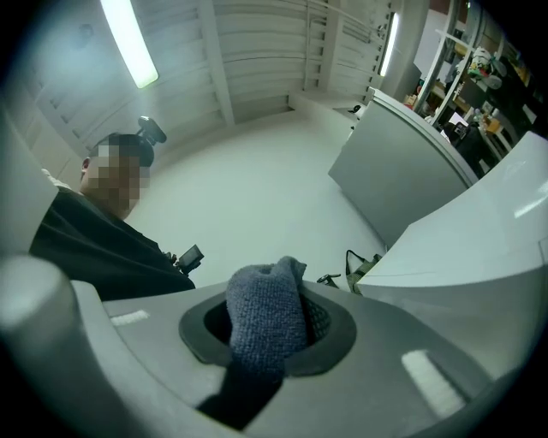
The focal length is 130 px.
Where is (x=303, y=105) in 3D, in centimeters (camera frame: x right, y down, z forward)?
(40.2, -142.3, 134.2)

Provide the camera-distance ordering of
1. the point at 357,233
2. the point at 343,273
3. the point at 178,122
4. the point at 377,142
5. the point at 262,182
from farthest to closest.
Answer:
1. the point at 178,122
2. the point at 262,182
3. the point at 357,233
4. the point at 343,273
5. the point at 377,142

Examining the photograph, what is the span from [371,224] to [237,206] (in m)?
0.93

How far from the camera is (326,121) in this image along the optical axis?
1.20 m

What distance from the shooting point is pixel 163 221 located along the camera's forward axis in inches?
32.40

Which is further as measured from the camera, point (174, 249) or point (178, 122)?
point (178, 122)

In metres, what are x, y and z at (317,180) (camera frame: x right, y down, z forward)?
(0.343, -0.268, 0.938)

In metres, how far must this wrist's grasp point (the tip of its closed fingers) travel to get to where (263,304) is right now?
0.05

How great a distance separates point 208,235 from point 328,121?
63.64 inches

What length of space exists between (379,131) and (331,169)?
364mm

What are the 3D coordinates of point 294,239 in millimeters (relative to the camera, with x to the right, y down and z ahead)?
(128, 137, 746)

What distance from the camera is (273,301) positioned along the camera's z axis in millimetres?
61

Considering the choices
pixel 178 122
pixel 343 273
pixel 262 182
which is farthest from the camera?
pixel 178 122

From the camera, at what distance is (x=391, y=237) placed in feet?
1.79

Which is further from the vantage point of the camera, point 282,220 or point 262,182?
point 262,182

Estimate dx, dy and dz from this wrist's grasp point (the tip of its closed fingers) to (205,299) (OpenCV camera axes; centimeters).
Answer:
(-3.3, -0.2, -4.1)

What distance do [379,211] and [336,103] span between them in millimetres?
1503

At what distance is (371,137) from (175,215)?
1.32 metres

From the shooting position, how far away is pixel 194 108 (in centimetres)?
106.2

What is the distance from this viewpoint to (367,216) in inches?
25.46

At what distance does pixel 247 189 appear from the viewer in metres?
0.92

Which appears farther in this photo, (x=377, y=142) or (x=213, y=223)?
(x=213, y=223)

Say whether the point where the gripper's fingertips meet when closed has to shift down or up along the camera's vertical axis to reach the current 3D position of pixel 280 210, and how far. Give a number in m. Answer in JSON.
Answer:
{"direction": "up", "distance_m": 0.086}

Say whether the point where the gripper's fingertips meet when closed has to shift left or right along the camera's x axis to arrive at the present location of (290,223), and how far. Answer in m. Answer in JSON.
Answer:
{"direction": "right", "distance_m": 0.120}

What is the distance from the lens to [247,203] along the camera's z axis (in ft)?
2.84

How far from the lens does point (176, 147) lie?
1264mm

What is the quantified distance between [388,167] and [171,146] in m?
2.06
